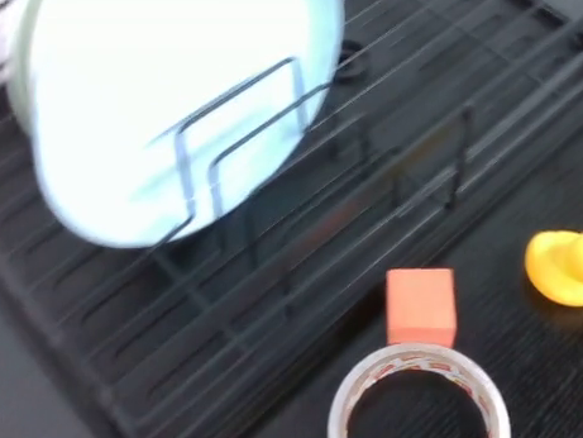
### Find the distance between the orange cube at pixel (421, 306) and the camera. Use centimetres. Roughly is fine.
43 centimetres

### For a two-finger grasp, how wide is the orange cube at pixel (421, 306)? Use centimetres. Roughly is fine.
4 centimetres

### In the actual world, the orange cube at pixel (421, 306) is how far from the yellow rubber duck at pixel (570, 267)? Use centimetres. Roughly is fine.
9 centimetres

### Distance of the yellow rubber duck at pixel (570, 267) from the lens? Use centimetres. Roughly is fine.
45 centimetres

